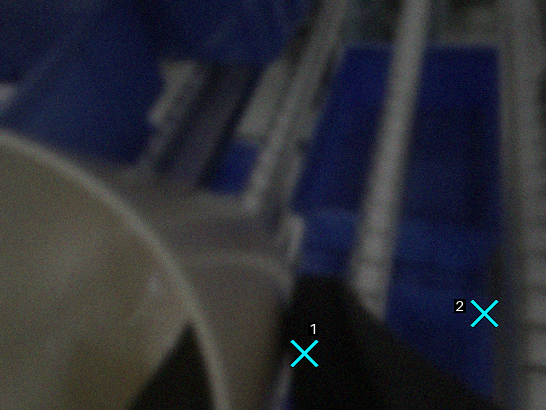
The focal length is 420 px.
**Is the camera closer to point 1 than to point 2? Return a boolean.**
True

